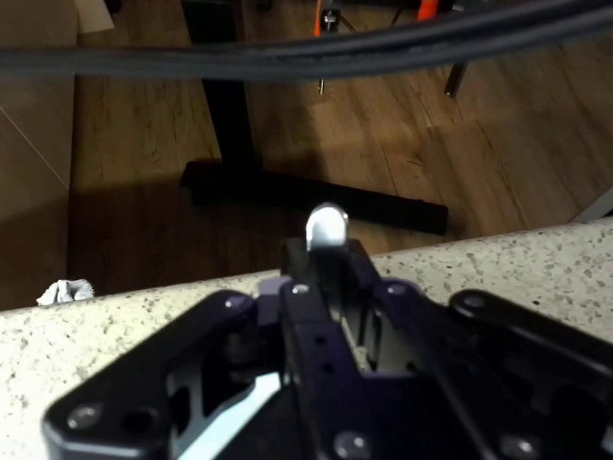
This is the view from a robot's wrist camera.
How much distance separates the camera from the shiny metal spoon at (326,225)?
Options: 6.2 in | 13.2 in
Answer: 6.2 in
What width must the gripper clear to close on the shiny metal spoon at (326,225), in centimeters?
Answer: 1.4 cm.
